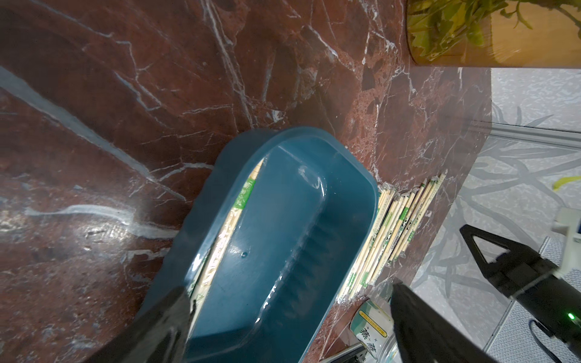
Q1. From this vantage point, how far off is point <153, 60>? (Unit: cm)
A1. 11.8 centimetres

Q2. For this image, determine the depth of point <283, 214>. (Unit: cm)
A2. 21.5 centimetres

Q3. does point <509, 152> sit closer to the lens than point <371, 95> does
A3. no

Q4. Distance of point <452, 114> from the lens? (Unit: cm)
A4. 41.5 centimetres

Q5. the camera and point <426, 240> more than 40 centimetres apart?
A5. yes

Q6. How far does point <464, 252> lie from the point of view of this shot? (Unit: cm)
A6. 66.3 centimetres

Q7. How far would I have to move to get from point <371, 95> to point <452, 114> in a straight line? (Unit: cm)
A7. 29.2 centimetres

